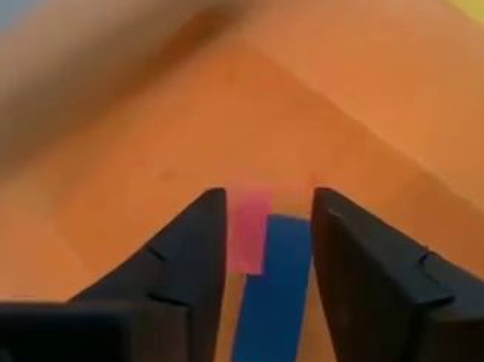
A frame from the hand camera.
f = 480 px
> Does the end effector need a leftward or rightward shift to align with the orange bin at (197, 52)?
Left
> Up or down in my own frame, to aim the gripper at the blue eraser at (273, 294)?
Down
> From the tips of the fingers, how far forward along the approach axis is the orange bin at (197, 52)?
Approximately 4.3 in
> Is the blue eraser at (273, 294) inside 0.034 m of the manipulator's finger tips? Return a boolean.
False
